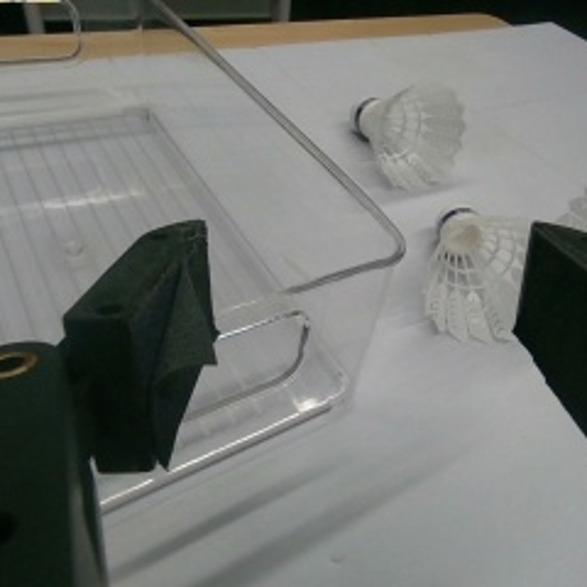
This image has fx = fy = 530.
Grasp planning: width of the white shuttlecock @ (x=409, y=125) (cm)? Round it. 6
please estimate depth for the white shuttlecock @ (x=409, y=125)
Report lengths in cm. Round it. 33
